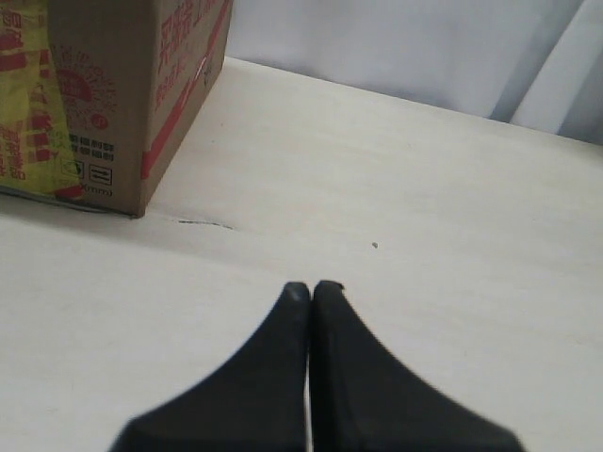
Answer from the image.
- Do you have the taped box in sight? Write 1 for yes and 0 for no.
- 1
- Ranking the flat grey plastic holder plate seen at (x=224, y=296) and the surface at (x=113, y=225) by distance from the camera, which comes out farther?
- This photo doesn't show any flat grey plastic holder plate.
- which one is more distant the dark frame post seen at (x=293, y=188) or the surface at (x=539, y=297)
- This image doesn't seem to have a dark frame post in it.
